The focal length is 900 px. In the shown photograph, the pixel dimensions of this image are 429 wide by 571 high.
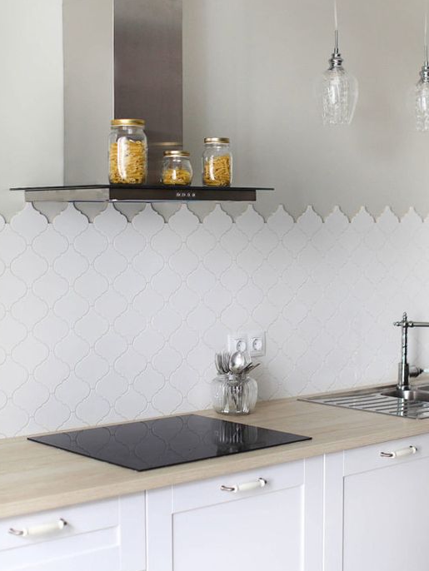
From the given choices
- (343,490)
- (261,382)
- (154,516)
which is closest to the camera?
(154,516)

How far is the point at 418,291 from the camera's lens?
368 centimetres

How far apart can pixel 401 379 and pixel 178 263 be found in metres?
1.06

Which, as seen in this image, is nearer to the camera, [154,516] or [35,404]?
[154,516]

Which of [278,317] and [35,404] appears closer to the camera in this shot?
[35,404]

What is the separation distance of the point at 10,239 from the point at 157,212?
1.68 feet

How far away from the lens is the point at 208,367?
297 centimetres

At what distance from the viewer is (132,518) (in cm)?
206

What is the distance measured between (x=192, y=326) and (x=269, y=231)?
1.54 feet

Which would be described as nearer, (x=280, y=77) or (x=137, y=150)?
(x=137, y=150)

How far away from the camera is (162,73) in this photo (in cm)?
248

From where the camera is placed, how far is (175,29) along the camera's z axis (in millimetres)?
2523

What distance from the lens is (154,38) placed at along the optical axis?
2.46 meters

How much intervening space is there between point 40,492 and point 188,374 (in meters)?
1.04

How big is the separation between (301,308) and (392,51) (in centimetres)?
111

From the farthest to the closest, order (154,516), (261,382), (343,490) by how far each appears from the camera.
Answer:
(261,382) > (343,490) > (154,516)

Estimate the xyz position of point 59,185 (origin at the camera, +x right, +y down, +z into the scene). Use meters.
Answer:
(-0.45, -0.29, 2.60)

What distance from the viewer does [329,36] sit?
10.9 ft

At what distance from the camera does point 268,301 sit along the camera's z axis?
315 centimetres

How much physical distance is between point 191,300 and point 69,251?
19.1 inches

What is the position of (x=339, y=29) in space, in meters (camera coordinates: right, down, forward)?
(0.46, -0.95, 3.34)

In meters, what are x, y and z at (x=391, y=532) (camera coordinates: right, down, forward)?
(0.52, 0.73, 2.67)

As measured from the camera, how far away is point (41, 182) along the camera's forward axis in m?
2.56
